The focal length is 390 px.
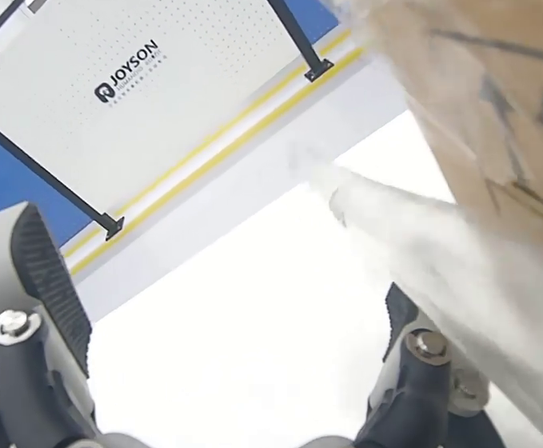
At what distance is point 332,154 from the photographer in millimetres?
1402

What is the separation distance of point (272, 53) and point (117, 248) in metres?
1.277

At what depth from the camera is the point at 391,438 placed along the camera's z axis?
72 mm

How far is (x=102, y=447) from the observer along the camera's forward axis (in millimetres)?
58

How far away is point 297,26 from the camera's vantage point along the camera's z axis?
1.821 m

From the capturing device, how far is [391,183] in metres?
0.266

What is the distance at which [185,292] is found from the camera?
0.321m

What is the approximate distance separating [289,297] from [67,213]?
2155 millimetres

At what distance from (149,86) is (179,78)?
153mm

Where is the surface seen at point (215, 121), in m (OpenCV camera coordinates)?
(-0.293, -0.548, 2.003)

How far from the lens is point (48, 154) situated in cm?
184.8

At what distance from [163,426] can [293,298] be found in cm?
12.0

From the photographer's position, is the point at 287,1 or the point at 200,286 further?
the point at 287,1

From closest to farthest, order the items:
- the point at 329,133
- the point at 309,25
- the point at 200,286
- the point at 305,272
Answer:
the point at 305,272, the point at 200,286, the point at 329,133, the point at 309,25

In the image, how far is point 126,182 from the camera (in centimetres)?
207.2

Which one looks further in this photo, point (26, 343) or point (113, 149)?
point (113, 149)

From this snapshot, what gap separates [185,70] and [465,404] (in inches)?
76.93

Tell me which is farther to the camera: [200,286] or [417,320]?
[200,286]

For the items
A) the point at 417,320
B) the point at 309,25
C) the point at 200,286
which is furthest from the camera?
the point at 309,25

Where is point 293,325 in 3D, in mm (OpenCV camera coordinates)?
(13, 62, 237)

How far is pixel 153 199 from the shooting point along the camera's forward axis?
2071 mm

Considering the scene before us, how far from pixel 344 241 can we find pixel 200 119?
1856 mm

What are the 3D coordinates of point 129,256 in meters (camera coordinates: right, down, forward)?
(-0.691, 0.160, 1.811)
